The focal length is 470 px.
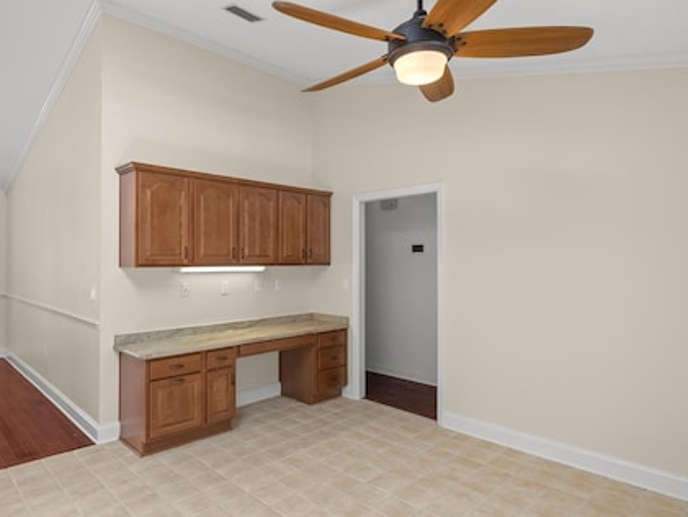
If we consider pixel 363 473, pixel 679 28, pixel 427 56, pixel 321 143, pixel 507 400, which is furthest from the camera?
pixel 321 143

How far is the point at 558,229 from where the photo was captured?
3657mm

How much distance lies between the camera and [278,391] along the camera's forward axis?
5.07 metres

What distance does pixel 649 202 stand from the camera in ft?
10.8

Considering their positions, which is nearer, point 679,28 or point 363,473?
point 679,28

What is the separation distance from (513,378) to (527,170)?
5.43 feet

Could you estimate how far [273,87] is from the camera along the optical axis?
196 inches

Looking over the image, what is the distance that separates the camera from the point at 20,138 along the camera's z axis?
5.47m

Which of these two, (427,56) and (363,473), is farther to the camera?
(363,473)

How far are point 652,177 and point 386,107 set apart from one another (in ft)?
7.80

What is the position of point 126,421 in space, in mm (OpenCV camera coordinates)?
(-1752, 1304, 3657)

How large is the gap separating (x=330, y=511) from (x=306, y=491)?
27 cm

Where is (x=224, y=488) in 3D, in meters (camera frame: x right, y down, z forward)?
(-0.79, 1.50, 3.03)

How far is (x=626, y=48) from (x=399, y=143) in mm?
1968

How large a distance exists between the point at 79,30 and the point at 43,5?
39 centimetres

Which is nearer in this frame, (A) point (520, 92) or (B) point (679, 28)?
(B) point (679, 28)

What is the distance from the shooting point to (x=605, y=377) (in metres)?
3.48

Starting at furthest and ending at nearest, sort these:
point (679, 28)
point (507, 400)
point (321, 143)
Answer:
point (321, 143)
point (507, 400)
point (679, 28)

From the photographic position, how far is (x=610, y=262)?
3.44m

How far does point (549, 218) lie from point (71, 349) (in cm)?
430

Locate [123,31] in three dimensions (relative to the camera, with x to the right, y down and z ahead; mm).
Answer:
(-1825, -1863, 3731)

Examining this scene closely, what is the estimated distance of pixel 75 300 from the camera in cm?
411

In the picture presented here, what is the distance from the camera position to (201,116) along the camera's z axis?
4343 millimetres
